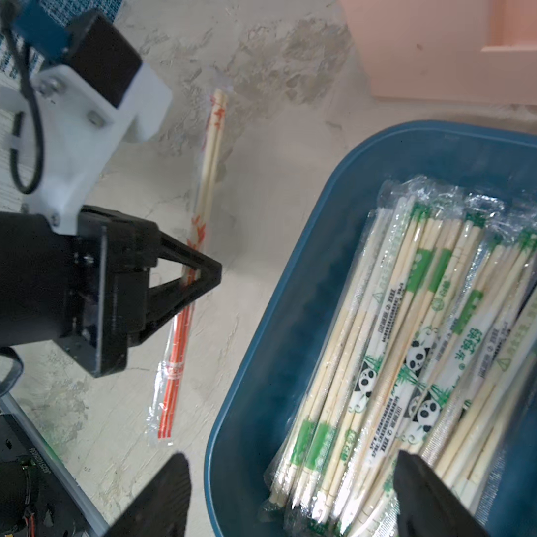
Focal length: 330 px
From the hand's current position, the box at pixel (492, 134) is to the right.
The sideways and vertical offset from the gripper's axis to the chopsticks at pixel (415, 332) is 7.5 cm to the right and 2.6 cm down.
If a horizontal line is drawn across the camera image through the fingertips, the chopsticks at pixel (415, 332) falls above it.
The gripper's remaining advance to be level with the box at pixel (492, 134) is 11.7 cm.
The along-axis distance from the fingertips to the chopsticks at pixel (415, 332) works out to 11.5 cm.
